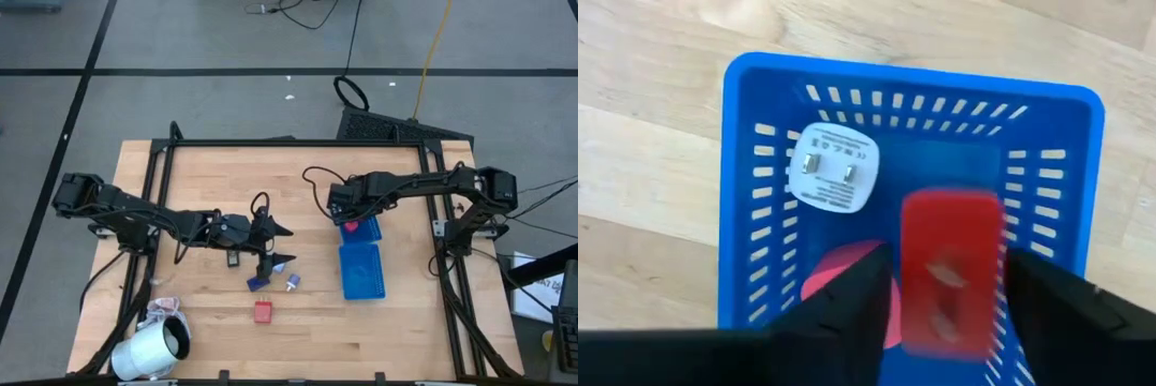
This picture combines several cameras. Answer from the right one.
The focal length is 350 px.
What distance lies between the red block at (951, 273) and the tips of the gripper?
0.7 centimeters.
